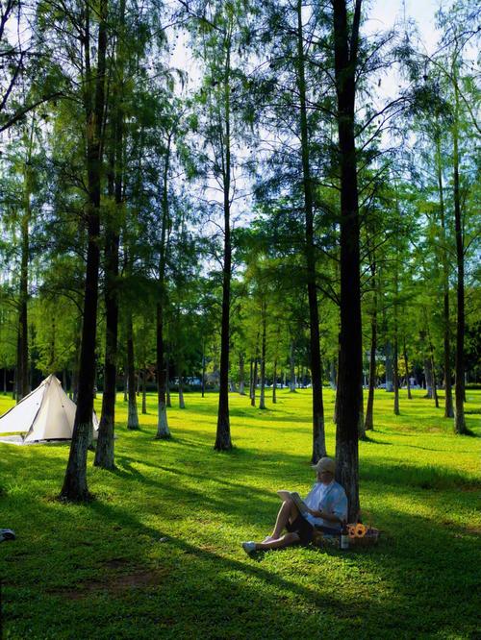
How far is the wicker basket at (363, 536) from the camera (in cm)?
665.2
